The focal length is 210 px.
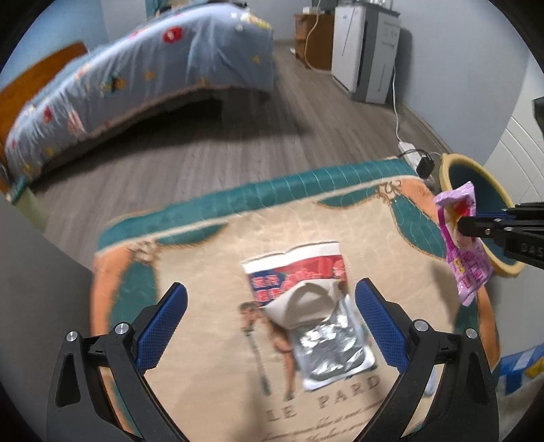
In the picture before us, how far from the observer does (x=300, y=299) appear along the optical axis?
0.524ft

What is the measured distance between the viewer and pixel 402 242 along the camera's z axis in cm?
22.1

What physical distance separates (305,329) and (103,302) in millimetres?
243

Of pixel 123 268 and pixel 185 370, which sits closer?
pixel 185 370

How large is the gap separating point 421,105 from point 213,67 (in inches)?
37.48

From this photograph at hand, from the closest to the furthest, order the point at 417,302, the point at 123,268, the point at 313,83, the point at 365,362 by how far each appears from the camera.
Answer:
the point at 365,362
the point at 417,302
the point at 123,268
the point at 313,83

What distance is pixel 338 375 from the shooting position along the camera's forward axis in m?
0.152

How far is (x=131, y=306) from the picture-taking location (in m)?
0.190

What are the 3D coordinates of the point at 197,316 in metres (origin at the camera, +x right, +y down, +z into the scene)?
(-0.077, 0.094, 0.192)

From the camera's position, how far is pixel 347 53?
0.806 m

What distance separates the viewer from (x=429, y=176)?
575 millimetres

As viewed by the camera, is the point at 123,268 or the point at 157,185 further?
the point at 157,185

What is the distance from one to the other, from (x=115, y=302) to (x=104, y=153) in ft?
3.397

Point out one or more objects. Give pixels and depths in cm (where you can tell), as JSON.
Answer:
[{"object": "white appliance", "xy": [366, 50]}, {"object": "blue quilt", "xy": [152, 70], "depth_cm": 52.2}, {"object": "grey wall panel", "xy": [31, 272]}, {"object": "patterned cushion", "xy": [204, 238], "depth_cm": 23.2}]

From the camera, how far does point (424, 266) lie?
20.0 cm

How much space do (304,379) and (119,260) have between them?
0.829 feet

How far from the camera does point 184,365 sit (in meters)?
0.162

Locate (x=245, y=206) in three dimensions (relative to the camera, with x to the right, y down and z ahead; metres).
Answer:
(-0.032, -0.022, 0.248)
